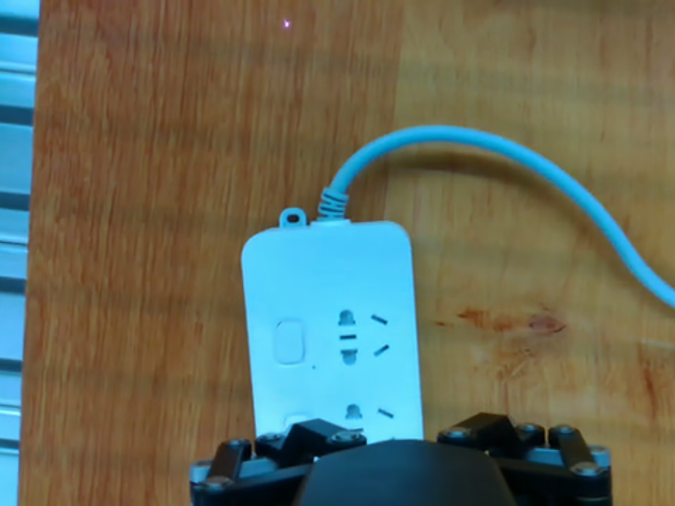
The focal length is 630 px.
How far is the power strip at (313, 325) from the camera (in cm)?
27.3
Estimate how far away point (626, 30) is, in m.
0.29
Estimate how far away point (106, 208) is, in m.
0.30
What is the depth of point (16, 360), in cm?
30.8
